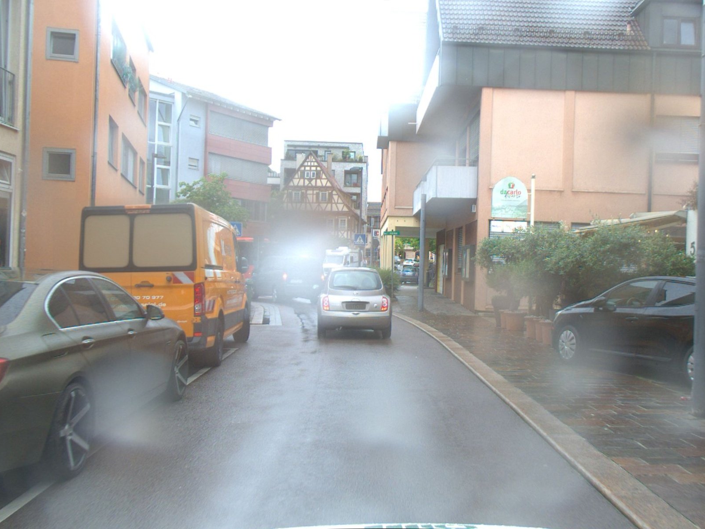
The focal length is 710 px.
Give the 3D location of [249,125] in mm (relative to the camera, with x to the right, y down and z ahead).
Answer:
(-8218, -10631, 57434)

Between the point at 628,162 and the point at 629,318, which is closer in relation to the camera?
the point at 629,318

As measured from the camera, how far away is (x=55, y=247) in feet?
58.8

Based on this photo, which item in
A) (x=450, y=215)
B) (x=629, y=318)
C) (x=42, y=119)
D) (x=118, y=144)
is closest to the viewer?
(x=629, y=318)

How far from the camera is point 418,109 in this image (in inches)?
1253

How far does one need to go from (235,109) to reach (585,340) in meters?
48.1

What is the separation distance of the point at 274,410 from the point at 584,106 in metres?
19.1

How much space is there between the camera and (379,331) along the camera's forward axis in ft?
51.2

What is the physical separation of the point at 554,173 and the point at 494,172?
203 centimetres

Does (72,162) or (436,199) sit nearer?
(72,162)

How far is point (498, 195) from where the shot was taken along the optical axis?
1997 cm

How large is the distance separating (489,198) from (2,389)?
20235 millimetres

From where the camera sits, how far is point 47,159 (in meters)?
17.9

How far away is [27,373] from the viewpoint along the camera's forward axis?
14.9 ft

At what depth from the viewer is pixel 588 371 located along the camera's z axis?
1036 cm

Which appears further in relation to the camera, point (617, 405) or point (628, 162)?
point (628, 162)

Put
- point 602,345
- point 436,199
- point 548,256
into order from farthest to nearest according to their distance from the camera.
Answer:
point 436,199 > point 548,256 > point 602,345

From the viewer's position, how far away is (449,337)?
15.2 metres

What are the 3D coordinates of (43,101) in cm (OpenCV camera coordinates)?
(-759, -382, 1782)

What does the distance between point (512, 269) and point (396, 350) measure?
584 centimetres

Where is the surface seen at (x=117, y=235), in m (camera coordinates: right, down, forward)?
(-3.19, -0.38, 9.84)

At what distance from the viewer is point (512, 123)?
2343 centimetres

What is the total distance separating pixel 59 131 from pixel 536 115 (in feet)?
47.7
